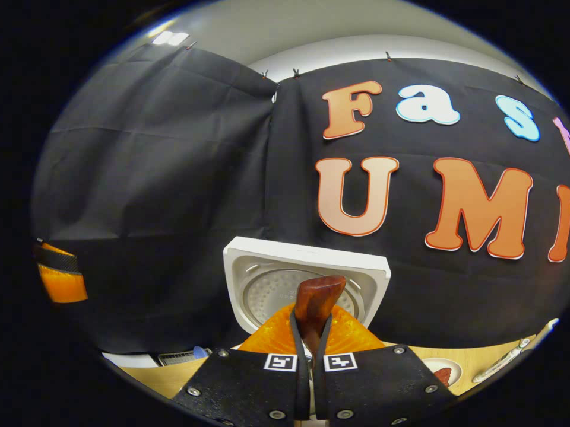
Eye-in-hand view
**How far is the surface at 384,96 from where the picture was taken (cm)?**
approx. 54.5 cm

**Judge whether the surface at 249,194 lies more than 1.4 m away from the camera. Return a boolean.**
false

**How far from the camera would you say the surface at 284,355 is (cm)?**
approx. 6.5 cm

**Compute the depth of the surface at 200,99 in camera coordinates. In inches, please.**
approx. 24.6 in

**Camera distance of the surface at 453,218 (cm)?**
approx. 40.1 cm

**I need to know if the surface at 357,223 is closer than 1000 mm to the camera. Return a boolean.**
true

